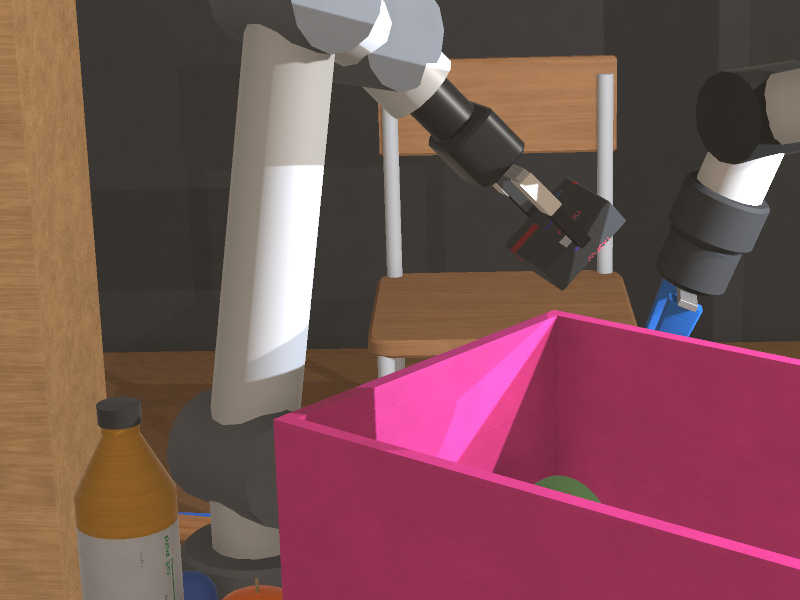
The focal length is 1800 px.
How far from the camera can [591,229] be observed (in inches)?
61.95

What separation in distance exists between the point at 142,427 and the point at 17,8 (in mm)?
1521

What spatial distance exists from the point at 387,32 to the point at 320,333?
9.585 ft

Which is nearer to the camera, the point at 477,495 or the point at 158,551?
the point at 477,495

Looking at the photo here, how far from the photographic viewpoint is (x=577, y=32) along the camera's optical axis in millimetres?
4136

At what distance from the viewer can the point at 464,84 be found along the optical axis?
10.358ft

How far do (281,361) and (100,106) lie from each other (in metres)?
2.98

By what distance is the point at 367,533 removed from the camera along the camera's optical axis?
3.626ft

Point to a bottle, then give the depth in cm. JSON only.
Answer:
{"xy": [127, 514], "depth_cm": 119.7}

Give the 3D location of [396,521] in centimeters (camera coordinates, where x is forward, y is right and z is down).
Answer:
(108.6, -0.2, 13.4)

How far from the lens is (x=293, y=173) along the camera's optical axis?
4.361ft

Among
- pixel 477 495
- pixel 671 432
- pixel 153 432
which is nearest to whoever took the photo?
pixel 477 495

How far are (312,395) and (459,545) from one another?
3.00 meters

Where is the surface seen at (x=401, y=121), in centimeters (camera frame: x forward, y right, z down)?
(317.9, 0.3, -31.6)

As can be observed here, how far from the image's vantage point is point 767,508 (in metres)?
1.25

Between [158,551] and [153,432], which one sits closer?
[158,551]

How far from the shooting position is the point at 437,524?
3.489ft

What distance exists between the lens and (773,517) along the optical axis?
1.25 m
